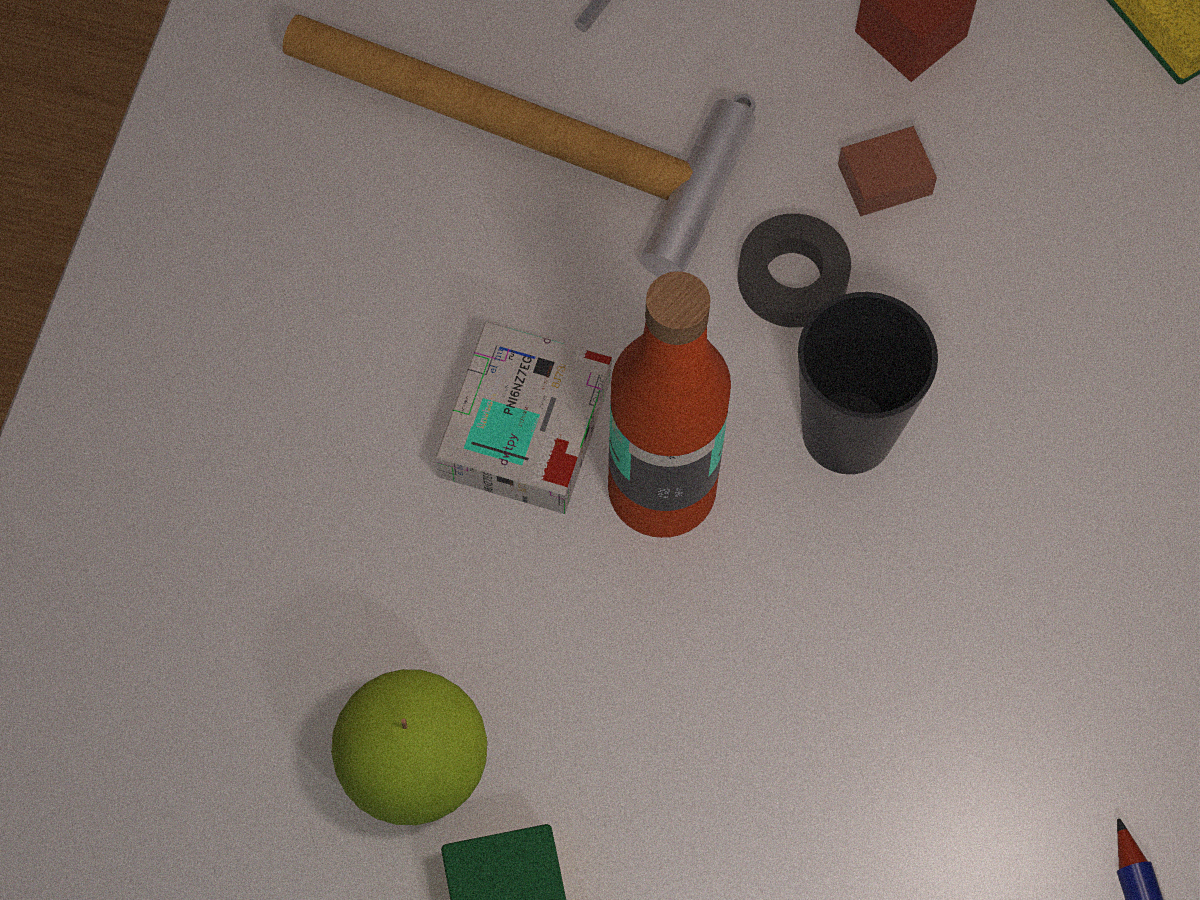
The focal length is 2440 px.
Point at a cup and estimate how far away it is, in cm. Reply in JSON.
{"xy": [862, 375], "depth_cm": 134.8}
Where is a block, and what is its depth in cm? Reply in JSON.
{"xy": [887, 171], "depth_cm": 140.2}
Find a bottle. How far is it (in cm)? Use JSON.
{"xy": [668, 413], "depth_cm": 119.5}
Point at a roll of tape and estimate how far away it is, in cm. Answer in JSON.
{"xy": [798, 241], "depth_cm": 139.1}
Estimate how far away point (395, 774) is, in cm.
121.3
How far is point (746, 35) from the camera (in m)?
1.461
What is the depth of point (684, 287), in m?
1.137
